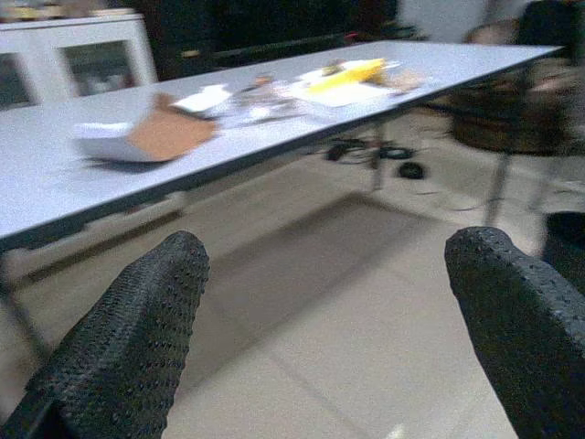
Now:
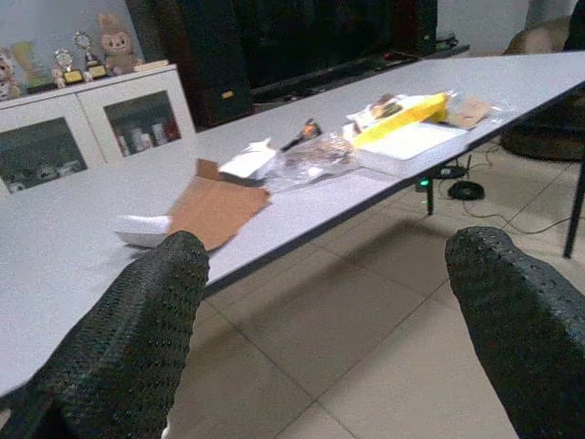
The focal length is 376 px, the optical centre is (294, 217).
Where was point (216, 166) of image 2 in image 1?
[171, 99]
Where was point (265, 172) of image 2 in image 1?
[218, 111]
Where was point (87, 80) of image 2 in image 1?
[42, 18]
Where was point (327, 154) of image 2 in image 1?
[273, 98]
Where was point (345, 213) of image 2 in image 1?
[283, 145]
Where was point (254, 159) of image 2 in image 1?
[208, 98]
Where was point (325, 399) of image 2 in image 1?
[264, 340]
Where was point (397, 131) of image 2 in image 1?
[338, 87]
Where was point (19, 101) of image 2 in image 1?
out of view
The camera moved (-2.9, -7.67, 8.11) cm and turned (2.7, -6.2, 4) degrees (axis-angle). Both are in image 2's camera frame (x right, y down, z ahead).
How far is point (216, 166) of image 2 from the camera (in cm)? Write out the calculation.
In image 1: (171, 99)
Lens distortion: small
Without the rotation = (171, 99) rotated by (-2.7, 6.2, -4) degrees = (209, 128)
Disparity in y = 128 - 166 = -38 px
Pixels from centre = 128 - 217 = -89 px
Depth = (focal length * move down - pixels from centre * move ahead) / disparity = (376 * (-7.67) - (-89) * 8.11) / (-38) = (-2883.92 - (-721.79)) / (-38) = -2162.13 / (-38) = 56.9 cm
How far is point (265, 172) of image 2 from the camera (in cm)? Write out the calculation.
In image 1: (218, 111)
Lens distortion: small
Without the rotation = (218, 111) rotated by (-2.7, 6.2, -4) degrees = (254, 135)
Disparity in y = 135 - 172 = -37 px
Pixels from centre = 135 - 217 = -82 px
Depth = (focal length * move down - pixels from centre * move ahead) / disparity = (376 * (-7.67) - (-82) * 8.11) / (-37) = (-2883.92 - (-665.02)) / (-37) = -2218.9 / (-37) = 60.0 cm
